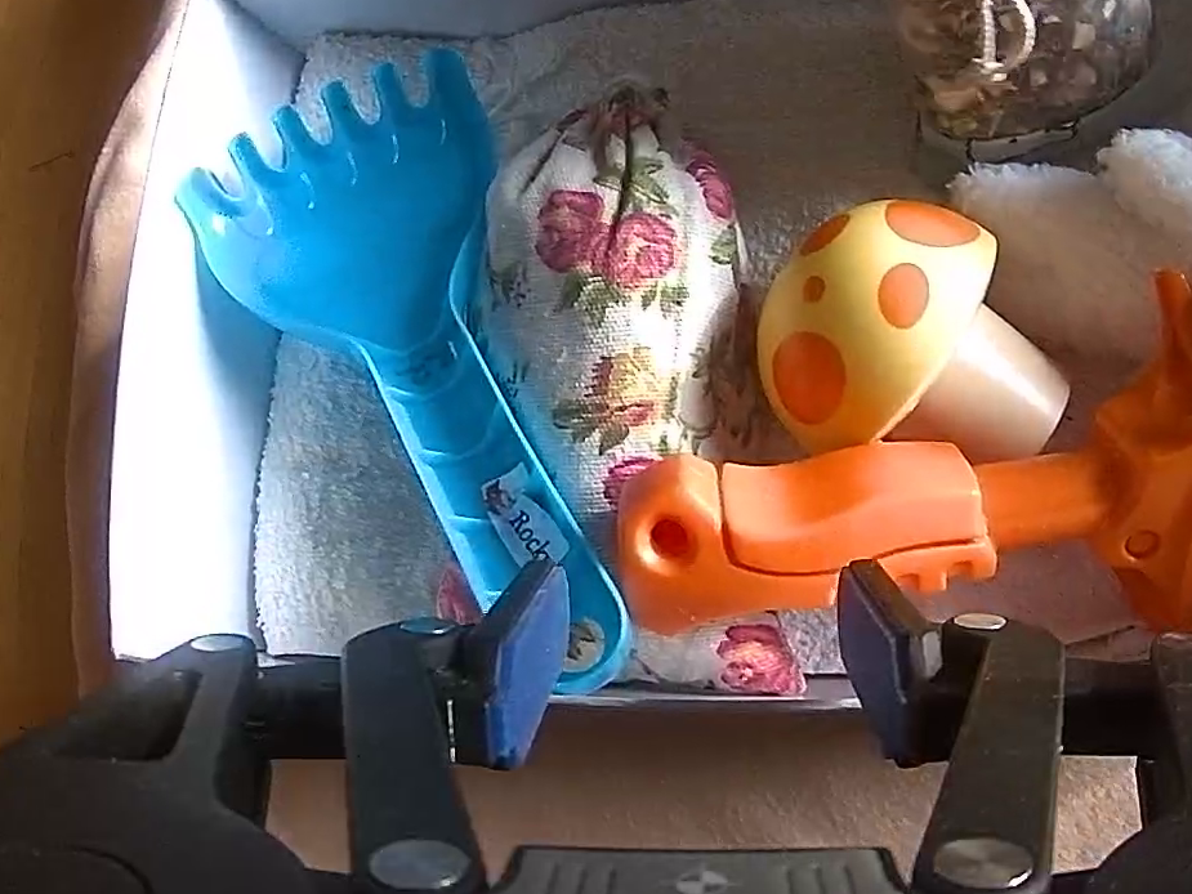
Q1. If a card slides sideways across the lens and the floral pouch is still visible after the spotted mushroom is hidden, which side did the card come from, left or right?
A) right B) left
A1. A)

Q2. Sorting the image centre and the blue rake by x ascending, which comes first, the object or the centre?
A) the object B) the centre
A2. A)

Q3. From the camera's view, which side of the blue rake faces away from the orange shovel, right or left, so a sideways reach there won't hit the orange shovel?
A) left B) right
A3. A)

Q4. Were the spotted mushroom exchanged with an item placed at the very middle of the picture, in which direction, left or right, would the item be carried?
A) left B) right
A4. B)

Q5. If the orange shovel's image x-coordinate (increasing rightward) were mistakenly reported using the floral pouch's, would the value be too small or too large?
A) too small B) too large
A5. A)

